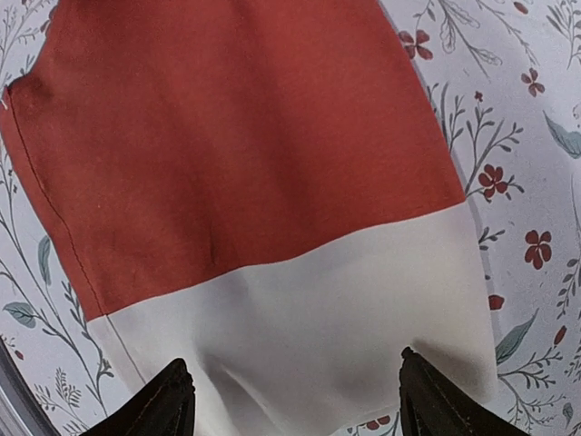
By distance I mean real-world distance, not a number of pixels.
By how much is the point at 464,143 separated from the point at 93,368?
0.614ft

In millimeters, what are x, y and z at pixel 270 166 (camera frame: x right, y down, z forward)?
(-7, -16, 99)

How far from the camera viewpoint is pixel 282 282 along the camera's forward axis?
0.103 meters

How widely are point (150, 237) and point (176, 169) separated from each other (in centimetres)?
2.6

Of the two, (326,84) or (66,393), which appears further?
(66,393)

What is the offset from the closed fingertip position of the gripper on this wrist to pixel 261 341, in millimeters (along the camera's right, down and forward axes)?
(-12, -7, 12)

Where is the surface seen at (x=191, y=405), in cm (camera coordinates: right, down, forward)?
(-3.5, 6.6, 9.1)

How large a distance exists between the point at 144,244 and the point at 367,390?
99 millimetres

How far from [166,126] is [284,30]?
5.3 centimetres

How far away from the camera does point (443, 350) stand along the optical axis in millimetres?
101

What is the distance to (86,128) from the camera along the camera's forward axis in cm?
10.1

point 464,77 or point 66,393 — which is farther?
point 66,393

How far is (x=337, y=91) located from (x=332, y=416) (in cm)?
12.2

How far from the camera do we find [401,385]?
9.2 cm

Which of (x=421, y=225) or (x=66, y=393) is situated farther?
(x=66, y=393)

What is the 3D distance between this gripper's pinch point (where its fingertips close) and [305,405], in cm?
2.6

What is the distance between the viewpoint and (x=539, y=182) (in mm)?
96

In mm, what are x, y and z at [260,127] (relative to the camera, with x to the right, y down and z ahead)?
(-10, -29, 98)

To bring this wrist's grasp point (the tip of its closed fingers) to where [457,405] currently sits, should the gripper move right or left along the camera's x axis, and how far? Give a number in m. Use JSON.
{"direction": "right", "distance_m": 0.039}

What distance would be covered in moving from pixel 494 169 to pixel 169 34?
5.19 inches

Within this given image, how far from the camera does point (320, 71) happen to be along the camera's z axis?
95mm

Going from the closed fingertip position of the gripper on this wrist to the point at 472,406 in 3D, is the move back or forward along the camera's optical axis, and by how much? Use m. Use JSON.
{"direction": "back", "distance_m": 0.037}

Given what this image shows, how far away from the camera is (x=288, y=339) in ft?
0.342

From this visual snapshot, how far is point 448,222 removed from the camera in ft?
0.321

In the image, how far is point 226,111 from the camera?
0.319ft
